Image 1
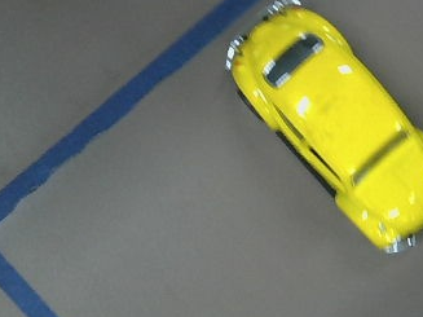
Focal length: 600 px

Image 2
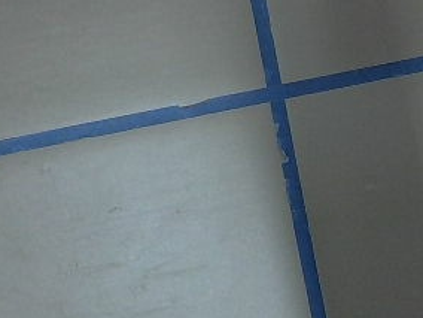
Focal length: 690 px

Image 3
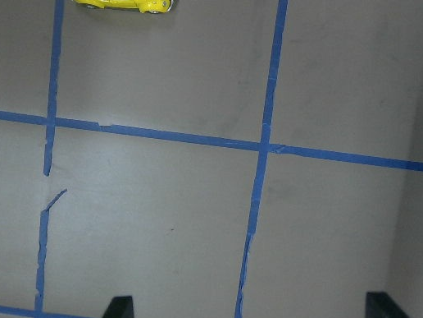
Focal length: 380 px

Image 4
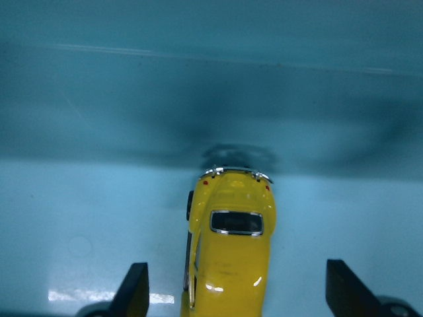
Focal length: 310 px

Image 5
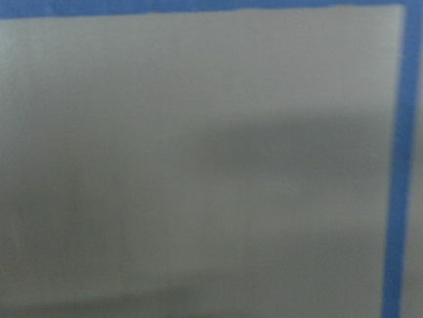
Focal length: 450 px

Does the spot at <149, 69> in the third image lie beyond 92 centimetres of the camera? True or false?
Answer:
false
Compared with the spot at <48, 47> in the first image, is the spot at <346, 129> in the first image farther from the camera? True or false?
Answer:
false
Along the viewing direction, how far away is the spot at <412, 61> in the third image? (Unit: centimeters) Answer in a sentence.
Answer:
It's 41.0 centimetres away.
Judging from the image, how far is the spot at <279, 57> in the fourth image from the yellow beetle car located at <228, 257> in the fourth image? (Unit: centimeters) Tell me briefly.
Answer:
Approximately 10.8 centimetres.
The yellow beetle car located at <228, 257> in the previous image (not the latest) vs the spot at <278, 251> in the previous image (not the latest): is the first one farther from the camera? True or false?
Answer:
false
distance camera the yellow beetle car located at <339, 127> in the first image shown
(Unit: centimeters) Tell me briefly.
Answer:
Depth: 22.6 centimetres.
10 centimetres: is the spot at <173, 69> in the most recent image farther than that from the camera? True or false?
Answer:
true
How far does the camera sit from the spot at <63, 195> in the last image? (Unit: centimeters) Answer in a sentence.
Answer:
Its depth is about 20.0 centimetres.
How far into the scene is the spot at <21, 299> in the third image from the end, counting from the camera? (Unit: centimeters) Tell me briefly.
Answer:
47.4 centimetres or so.
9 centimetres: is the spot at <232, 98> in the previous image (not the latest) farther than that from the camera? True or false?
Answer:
true
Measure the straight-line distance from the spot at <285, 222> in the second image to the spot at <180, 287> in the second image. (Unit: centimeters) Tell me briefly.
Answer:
Around 8.3 centimetres, point to point.
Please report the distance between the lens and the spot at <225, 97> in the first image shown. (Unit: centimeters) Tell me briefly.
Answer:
Looks like 26.0 centimetres.
